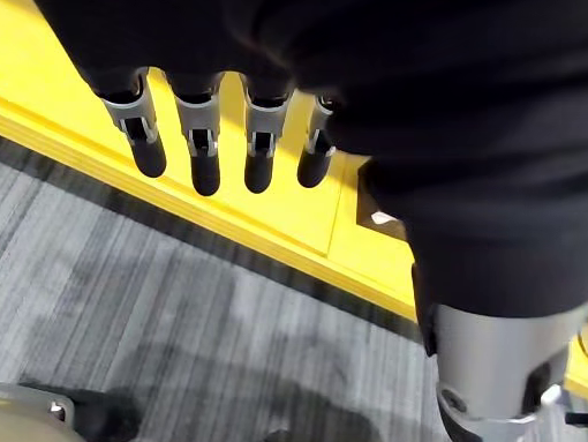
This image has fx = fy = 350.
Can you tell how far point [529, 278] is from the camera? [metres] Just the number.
0.075
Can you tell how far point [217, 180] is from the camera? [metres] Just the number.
0.186
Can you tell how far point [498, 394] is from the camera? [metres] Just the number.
0.145
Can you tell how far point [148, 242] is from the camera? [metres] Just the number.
0.579
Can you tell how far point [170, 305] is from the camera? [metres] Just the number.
0.558
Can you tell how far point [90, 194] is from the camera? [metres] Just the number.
0.567
